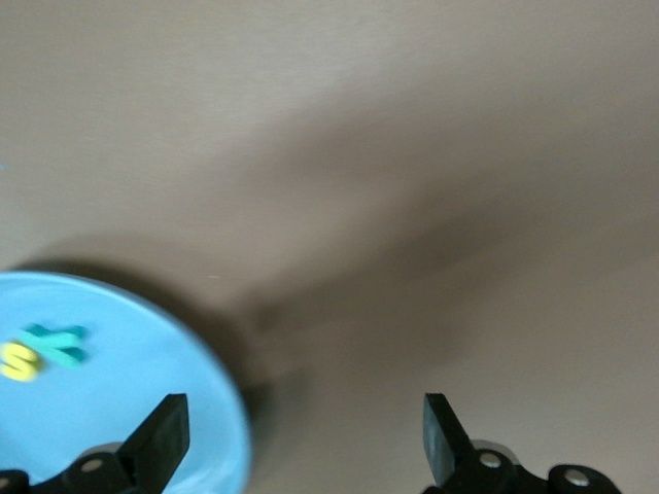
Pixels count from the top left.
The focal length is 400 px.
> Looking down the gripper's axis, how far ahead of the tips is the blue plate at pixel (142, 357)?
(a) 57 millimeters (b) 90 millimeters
a
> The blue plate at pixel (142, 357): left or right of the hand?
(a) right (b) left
b
